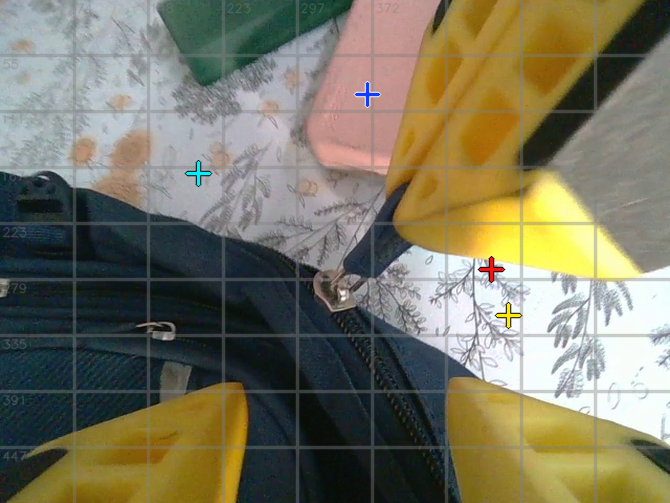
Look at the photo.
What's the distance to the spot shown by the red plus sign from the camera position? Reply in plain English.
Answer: Estimated at 20.6 cm.
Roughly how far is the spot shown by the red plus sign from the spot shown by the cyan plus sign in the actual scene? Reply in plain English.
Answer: Somewhere around 18.4 cm.
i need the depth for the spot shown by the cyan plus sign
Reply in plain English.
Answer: Its depth is about 25.9 cm.
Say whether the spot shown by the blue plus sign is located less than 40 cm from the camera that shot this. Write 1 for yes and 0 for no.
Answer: 1
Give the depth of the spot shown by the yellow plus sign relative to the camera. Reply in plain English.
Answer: Looks like 19.6 cm.
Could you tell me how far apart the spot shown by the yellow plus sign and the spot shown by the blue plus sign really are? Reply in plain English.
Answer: I'd say 13.5 cm.
